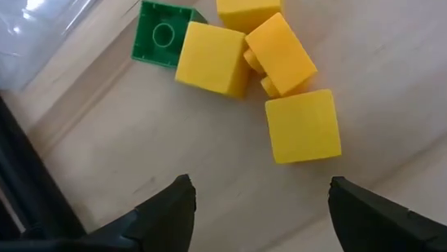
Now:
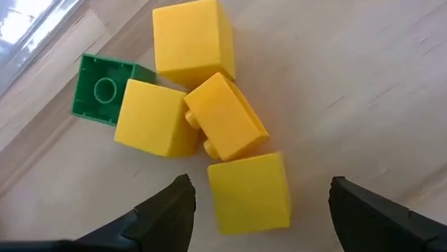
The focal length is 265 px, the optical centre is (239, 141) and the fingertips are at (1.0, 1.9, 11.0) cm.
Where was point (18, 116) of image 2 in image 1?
[72, 67]
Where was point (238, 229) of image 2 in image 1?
[292, 159]
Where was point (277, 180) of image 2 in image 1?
[329, 114]
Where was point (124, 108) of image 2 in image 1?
[185, 50]
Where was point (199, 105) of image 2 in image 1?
[258, 44]
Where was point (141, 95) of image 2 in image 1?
[202, 37]
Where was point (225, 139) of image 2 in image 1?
[283, 75]
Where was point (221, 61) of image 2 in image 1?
[280, 2]
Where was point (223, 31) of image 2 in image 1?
out of view
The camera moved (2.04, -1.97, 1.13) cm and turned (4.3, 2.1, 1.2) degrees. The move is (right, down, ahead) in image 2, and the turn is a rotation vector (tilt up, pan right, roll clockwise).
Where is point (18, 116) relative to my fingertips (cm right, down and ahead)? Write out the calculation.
Match in image 1: (72, 67)
Lens distortion: small
Without the rotation = (72, 67) rotated by (-4.3, -2.1, -1.2) degrees = (60, 90)
Shift in x = 60 − 18 = 42 px
Pixels from centre = 60 − 239 = -179 px
Depth = (focal length × move right − pixels from centre × move ahead) / shift = (265 × 2.04 − (-179) × 1.13) / 42 = (540.6 − (-202.27)) / 42 = 742.87 / 42 = 17.7 cm
Right of the camera ≈ -15.0 cm
Down from the camera ≈ -1.7 cm
From the fingertips = (right, down, depth) − fingertips = (-15.0, -1.7, 17.7) − (1.0, 1.9, 11.0) = (-16.0, -3.6, 6.7) cm
Between the fingers? no
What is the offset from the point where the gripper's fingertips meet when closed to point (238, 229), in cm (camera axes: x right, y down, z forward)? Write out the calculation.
Match in image 1: (292, 159)
Lens distortion: small
Without the rotation = (292, 159) rotated by (-4.3, -2.1, -1.2) degrees = (283, 178)
Shift in y = 178 − 229 = -51 px
Pixels from centre = 178 − 141 = 37 px
Depth = (focal length × move down − pixels from centre × move ahead) / shift = (265 × (-1.97) − 37 × 1.13) / (-51) = (-522.05 − 41.81) / (-51) = -563.86 / (-51) = 11.1 cm
Right of the camera = (x − centre x) × depth / focal length = (238 − 239) × 11.1 / 265 = 0.0 cm
Down from the camera = (y − centre y) × depth / focal length = (229 − 141) × 11.1 / 265 = 3.7 cm
From the fingertips = (right, down, depth) − fingertips = (0.0, 3.7, 11.1) − (1.0, 1.9, 11.0) = (-1.0, 1.8, 0.1) cm
Between the fingers? maybe
